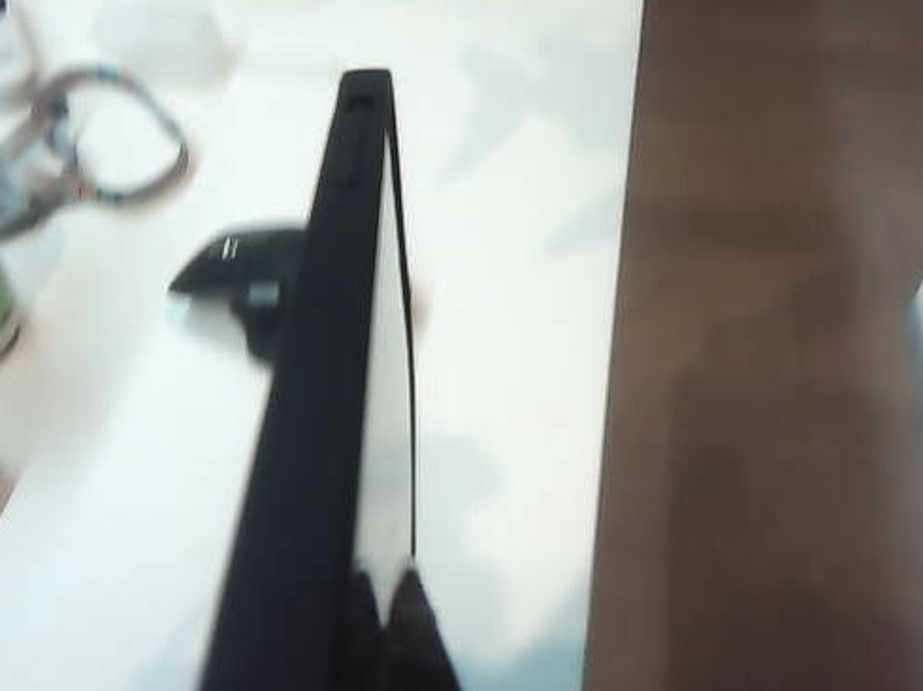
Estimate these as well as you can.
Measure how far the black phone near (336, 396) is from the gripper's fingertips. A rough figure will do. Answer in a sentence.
Distance from the claw tips to the black phone near (336, 396) is estimated at 3cm.
